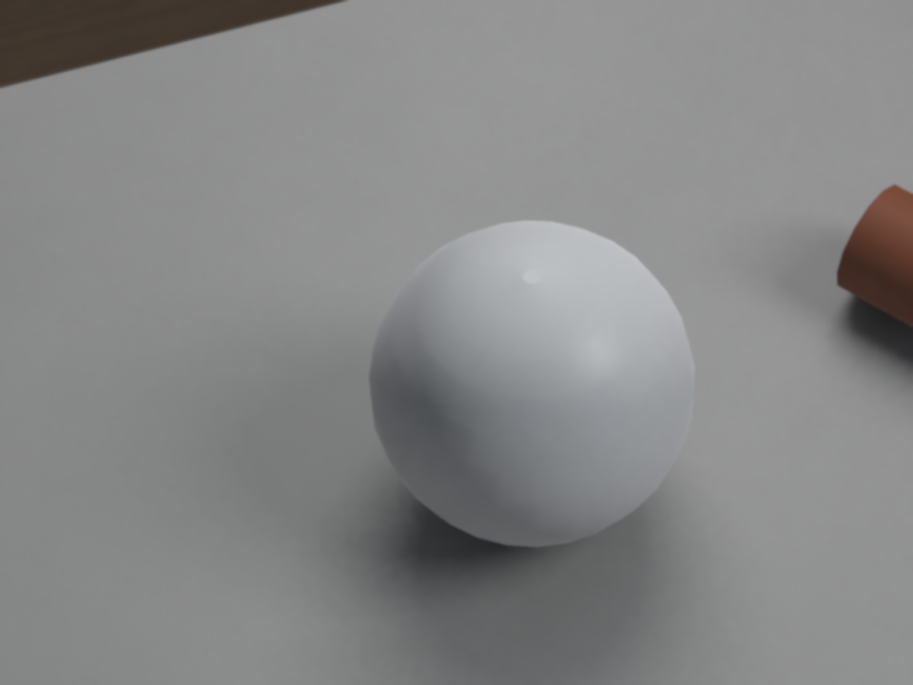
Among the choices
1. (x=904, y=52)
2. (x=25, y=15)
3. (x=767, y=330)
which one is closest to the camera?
(x=767, y=330)

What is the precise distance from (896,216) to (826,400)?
41 mm

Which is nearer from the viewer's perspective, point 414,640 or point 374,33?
point 414,640

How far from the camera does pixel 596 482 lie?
1.305ft

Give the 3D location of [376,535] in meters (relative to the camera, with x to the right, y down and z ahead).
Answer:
(-0.016, 0.038, 0.437)

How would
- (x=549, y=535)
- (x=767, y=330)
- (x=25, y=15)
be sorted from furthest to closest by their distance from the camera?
(x=25, y=15) → (x=767, y=330) → (x=549, y=535)

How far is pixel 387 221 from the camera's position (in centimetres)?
49.0

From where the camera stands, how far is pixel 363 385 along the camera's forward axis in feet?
1.512

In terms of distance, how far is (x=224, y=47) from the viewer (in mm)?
527

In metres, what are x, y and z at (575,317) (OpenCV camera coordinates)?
(0.021, -0.005, 0.393)

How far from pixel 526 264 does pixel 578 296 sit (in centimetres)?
1.2

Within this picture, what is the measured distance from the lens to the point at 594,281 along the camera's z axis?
398 millimetres

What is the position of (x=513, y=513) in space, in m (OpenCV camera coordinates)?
(0.010, 0.031, 0.401)

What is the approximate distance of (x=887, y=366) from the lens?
46.0cm

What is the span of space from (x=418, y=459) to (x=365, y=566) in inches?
1.52

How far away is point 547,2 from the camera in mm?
534

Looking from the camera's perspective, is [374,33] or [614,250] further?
[374,33]

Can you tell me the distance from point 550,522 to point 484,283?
0.046 m

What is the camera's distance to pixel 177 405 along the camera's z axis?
459mm

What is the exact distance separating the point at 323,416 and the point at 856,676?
12.1 centimetres

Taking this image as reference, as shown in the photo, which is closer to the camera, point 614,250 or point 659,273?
point 614,250

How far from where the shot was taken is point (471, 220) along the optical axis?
0.489 meters
